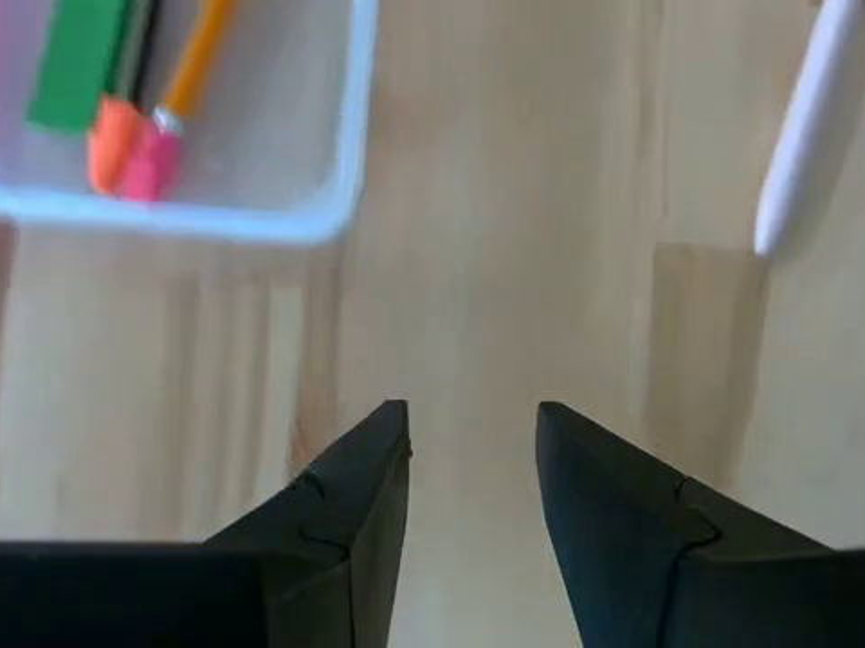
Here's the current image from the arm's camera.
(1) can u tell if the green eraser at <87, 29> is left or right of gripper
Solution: left
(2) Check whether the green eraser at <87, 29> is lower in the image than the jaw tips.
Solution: no
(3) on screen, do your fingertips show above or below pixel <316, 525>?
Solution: above
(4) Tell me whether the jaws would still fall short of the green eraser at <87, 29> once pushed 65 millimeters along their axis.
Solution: yes
